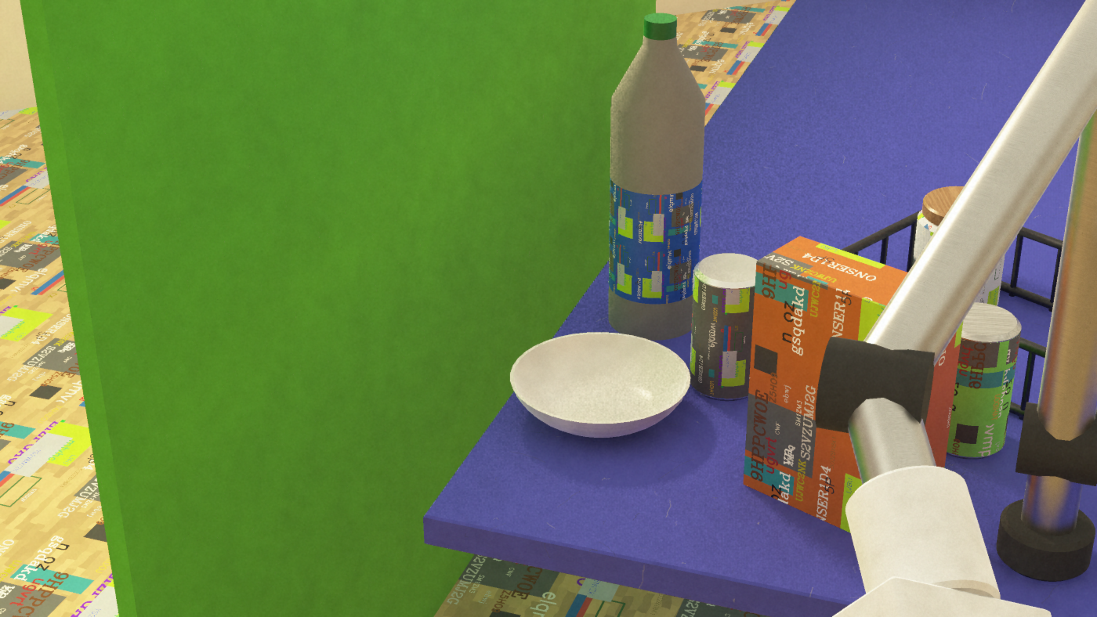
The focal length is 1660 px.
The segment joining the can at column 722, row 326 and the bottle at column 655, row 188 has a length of 0.15 m.
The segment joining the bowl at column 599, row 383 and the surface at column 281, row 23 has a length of 0.47 m.
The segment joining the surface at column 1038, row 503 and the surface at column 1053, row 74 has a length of 0.38 m.
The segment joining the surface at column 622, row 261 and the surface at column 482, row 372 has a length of 0.76 m.
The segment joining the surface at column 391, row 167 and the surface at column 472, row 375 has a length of 0.46 m.
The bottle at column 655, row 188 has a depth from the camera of 1.54 m.
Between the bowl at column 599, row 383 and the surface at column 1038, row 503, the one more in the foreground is the surface at column 1038, row 503.
